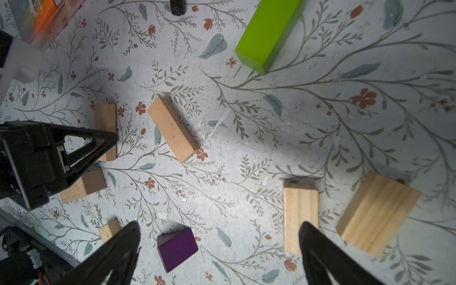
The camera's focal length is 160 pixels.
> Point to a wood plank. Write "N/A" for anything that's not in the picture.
x=300, y=212
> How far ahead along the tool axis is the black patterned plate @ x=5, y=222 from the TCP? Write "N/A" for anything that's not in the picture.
N/A
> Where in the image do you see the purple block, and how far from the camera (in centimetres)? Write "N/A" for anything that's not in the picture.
x=177, y=249, 19.2 centimetres
